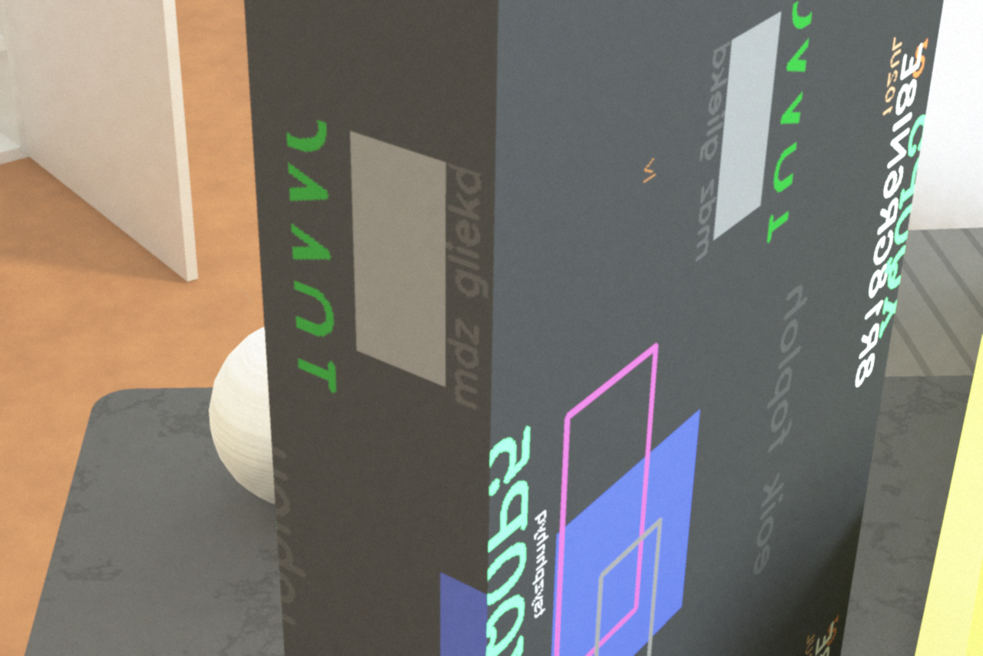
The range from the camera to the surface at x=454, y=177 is 28.1 centimetres.
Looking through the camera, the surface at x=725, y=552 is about 41.8 centimetres away.
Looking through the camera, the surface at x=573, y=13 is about 27.9 centimetres away.
